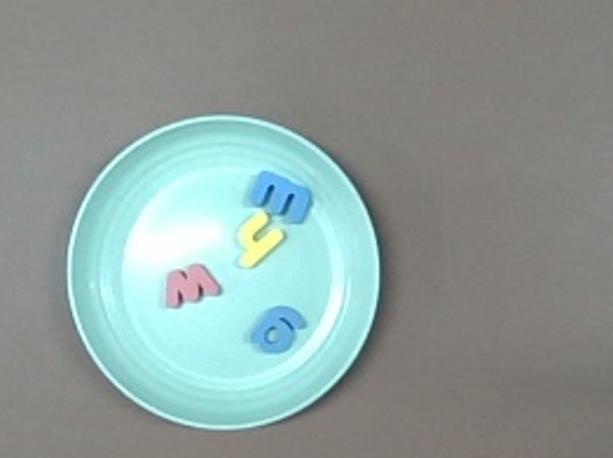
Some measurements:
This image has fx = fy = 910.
depth from camera for point 108,110
A. 615mm B. 357mm
Answer: A
How far does point 387,419 lie from the point of view of this shot?
A. 336mm B. 599mm
Answer: B
Point 347,31 — depth?
A. 333mm B. 180mm C. 614mm D. 1133mm
Answer: C
If I'm looking through this camera, how far away is point 492,33?
A. 612mm B. 288mm
Answer: A
